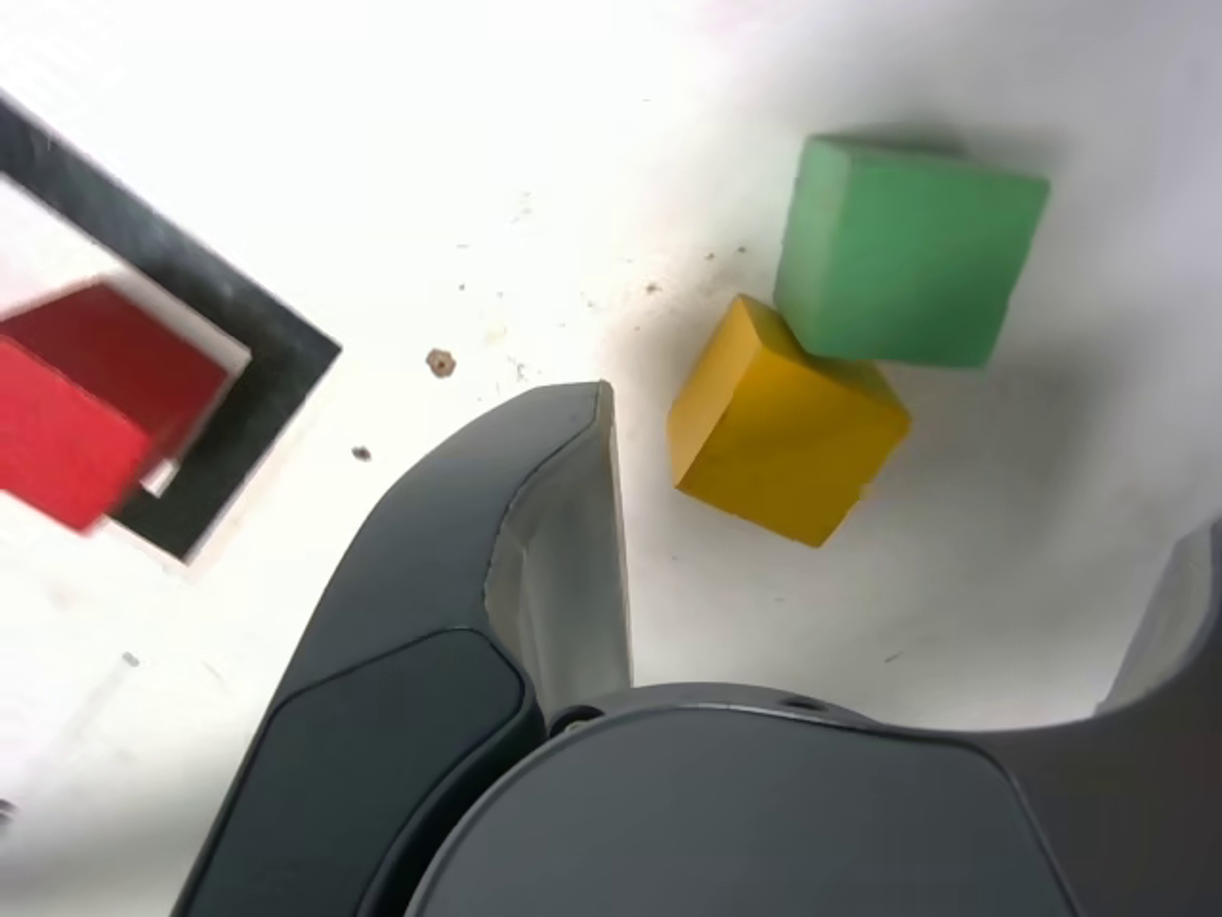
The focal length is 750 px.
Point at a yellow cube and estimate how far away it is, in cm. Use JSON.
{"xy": [778, 430], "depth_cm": 16.9}
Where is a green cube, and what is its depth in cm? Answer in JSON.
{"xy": [905, 243], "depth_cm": 14.8}
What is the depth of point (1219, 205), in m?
0.18
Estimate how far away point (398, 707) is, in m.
0.07
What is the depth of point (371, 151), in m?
0.18
